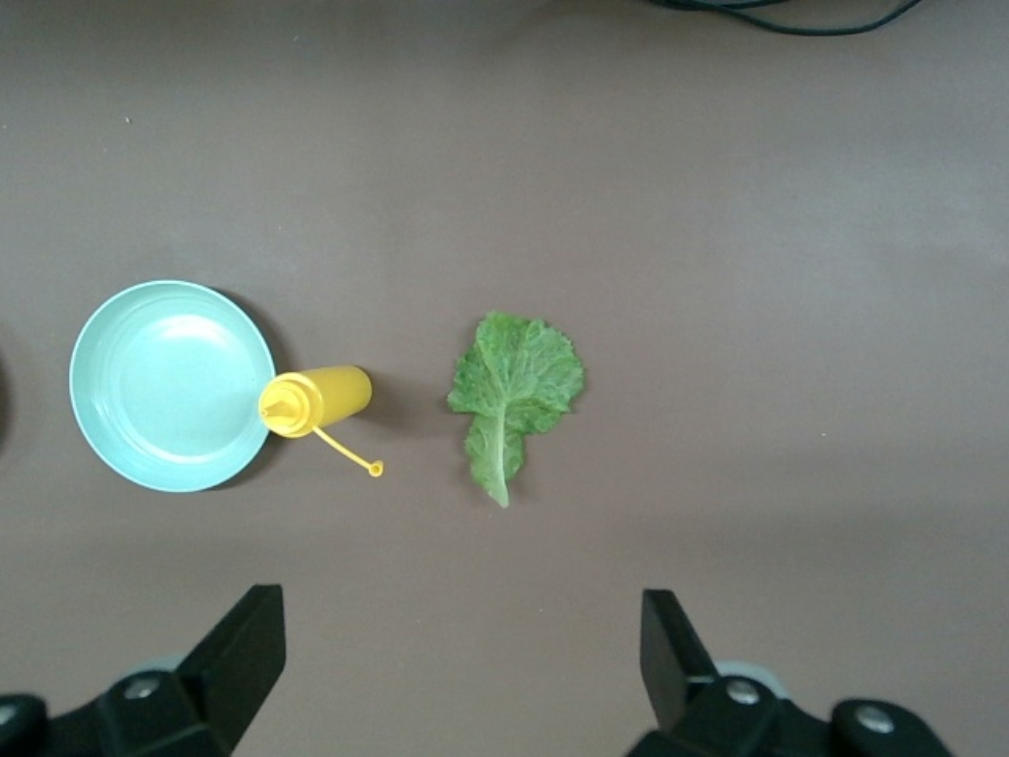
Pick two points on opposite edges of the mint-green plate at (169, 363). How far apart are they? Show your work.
True size ≈ 19.9 cm
Edge pixels: (171, 281), (171, 491)
Size in pixels = 491 - 281 = 210 px
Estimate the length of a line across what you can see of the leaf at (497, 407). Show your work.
True size ≈ 14.0 cm
Edge pixels: (467, 454), (551, 326)
Size in pixels = sqrt((551 - 467)^2 + (454 - 326)^2) = 153 px
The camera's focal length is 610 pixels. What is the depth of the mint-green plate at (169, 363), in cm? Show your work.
Distance = focal length * true size / size in pixels = 610 * 19.9 / 210 = 57.8 cm
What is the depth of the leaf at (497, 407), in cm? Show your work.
Distance = focal length * true size / size in pixels = 610 * 14.0 / 153 = 55.8 cm
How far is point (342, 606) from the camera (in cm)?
60.0
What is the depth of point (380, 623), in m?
0.60
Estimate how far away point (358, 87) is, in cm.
55.8
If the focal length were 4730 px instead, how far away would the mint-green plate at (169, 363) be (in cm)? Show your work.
Distance = focal length * true size / size in pixels = 4730 * 19.9 / 210 = 448.2 cm
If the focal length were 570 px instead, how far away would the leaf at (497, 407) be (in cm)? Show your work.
Distance = focal length * true size / size in pixels = 570 * 14.0 / 153 = 52.2 cm
